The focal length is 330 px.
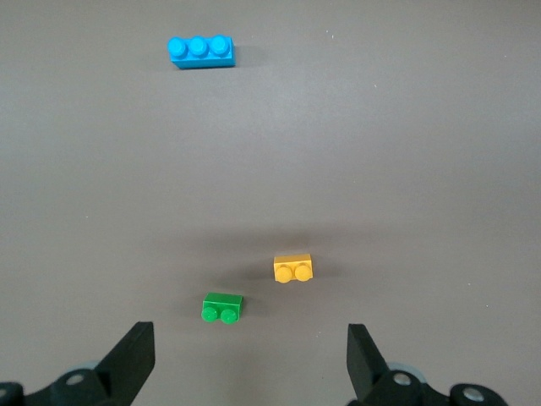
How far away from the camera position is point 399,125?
20.65 inches

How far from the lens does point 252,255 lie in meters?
0.571

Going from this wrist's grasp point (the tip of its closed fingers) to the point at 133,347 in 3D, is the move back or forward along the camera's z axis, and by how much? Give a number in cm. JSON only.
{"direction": "back", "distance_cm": 3.6}

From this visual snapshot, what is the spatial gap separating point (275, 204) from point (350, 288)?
201mm

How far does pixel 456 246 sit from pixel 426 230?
2.43 inches

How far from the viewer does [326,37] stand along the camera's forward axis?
502mm

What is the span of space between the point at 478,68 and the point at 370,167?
0.220 metres

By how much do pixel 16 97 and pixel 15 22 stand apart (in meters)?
0.112

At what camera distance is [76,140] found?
1.774 feet

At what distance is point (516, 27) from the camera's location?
493 millimetres

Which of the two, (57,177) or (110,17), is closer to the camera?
(110,17)

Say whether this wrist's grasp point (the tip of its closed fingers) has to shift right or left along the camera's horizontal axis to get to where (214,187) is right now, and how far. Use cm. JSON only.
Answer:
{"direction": "left", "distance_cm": 8.8}

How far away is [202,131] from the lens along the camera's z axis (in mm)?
534

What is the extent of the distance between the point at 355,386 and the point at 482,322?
0.574 m

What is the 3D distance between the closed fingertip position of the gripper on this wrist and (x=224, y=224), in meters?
0.405

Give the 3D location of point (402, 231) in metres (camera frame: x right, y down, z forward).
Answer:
(0.221, 0.042, 0.557)

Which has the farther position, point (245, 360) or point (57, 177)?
point (245, 360)

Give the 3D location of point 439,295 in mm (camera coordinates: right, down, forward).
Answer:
(296, 158, 578)

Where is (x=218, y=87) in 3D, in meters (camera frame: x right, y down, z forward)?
(-0.087, -0.189, 0.520)

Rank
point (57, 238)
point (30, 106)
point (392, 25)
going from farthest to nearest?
1. point (57, 238)
2. point (30, 106)
3. point (392, 25)

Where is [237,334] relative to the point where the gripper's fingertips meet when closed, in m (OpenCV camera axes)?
(-0.054, 0.173, 0.437)

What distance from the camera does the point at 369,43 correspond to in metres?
0.502

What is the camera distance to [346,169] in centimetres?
54.0

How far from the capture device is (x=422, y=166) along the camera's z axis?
53.6cm

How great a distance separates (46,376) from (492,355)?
84.3 cm

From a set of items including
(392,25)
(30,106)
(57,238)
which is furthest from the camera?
(57,238)

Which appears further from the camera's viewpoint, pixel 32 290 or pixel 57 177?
pixel 32 290
